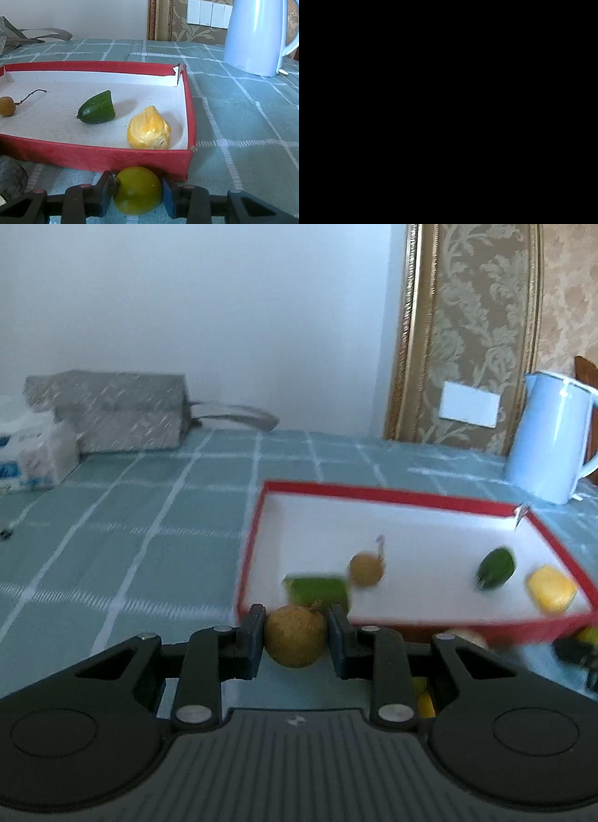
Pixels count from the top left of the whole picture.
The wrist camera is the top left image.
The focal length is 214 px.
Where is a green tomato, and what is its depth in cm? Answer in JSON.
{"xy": [137, 190], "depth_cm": 12.1}
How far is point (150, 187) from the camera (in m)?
0.123
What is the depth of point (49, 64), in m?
0.329
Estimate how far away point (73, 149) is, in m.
0.160
